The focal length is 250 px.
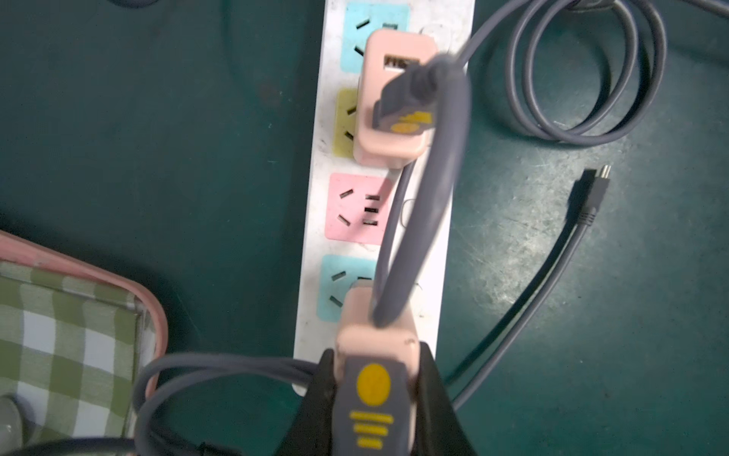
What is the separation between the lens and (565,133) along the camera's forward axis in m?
0.147

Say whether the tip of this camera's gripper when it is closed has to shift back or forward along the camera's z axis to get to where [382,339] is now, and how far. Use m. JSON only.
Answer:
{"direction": "back", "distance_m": 0.025}

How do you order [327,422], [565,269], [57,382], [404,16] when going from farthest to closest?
[57,382]
[565,269]
[404,16]
[327,422]

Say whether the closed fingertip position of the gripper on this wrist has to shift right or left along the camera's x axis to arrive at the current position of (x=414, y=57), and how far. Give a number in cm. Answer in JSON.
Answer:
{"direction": "right", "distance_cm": 1.8}

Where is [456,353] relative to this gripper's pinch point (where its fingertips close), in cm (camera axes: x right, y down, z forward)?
(6.2, 2.9, 6.9)

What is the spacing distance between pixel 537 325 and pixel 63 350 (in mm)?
318

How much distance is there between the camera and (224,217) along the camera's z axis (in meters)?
0.174

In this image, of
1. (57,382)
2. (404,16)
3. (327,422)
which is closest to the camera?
(327,422)

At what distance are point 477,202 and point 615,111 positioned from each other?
94 millimetres

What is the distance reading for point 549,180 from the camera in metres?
0.156

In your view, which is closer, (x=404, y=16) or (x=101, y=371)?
(x=404, y=16)

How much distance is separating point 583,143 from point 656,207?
0.057m

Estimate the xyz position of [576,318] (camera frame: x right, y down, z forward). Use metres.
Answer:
(0.134, 0.057, 0.158)

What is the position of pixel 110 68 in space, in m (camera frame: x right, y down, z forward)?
(-0.174, -0.098, 0.177)

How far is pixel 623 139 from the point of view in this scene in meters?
0.153

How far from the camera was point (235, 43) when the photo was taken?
169mm

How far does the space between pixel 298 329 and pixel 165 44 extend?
198 mm

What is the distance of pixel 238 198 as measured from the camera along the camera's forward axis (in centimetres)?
17.3

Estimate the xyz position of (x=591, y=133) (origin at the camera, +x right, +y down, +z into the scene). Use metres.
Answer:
(0.140, -0.049, 0.154)

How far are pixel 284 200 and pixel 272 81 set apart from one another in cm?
7.4

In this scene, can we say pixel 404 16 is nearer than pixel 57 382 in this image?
Yes

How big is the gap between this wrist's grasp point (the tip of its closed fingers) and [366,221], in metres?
0.065

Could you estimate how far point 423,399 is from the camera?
6.3 cm

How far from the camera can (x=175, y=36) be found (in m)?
0.172

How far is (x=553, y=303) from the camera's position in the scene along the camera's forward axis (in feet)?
0.521

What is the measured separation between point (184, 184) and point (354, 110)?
0.421 feet
